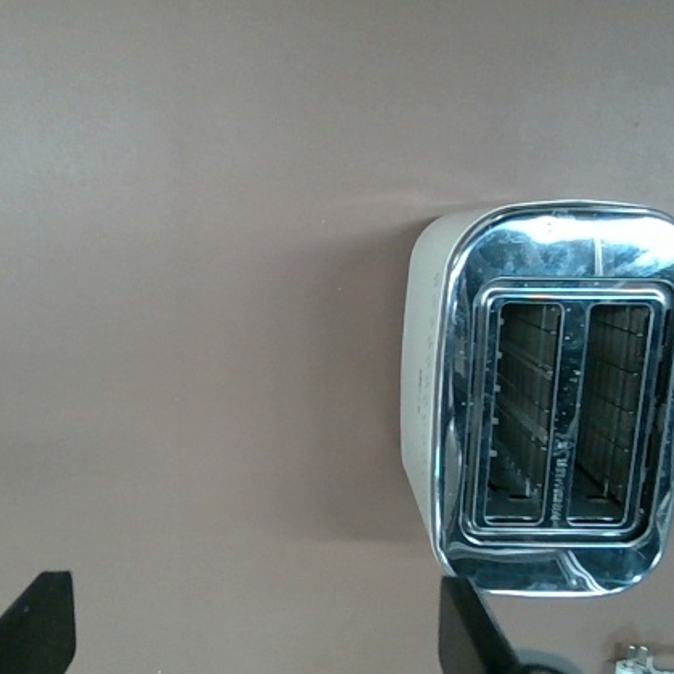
Your fingertips get to the toaster if you move the hand 17 centimeters right, 1 centimeter up and 21 centimeters forward.
